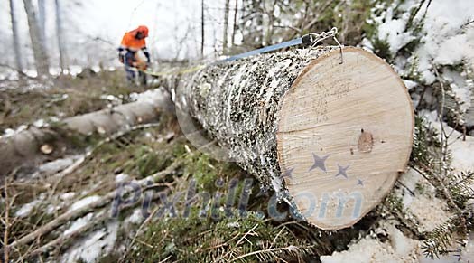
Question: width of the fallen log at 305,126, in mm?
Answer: roughly 401 mm

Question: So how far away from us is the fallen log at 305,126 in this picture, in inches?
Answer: The camera is 30.2 in from the fallen log at 305,126.

